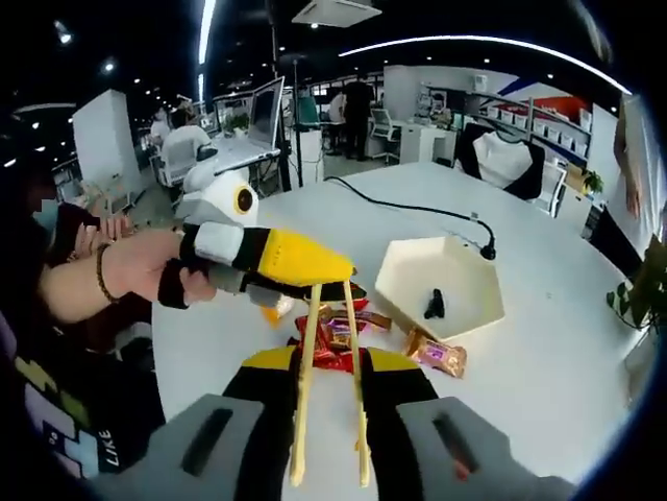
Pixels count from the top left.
i need the depth for the spot at x=514, y=289
1) 77 cm 2) 47 cm 3) 29 cm
3

I want to know how far the spot at x=489, y=395 is from the camera.
1) 11 cm 2) 16 cm 3) 7 cm
2

Has the spot at x=387, y=329 got more than 60 cm of space between it and the camera?
1) No 2) Yes
1

Estimate the distance that separates the spot at x=489, y=395 and the spot at x=514, y=289.
1) 180 cm 2) 22 cm 3) 44 cm 4) 89 cm
2

Of the spot at x=473, y=109 and the spot at x=228, y=204, which lies nearer to the camera?
1) the spot at x=473, y=109 2) the spot at x=228, y=204
2

Estimate depth: the spot at x=500, y=307.
1) 47 cm 2) 23 cm
2

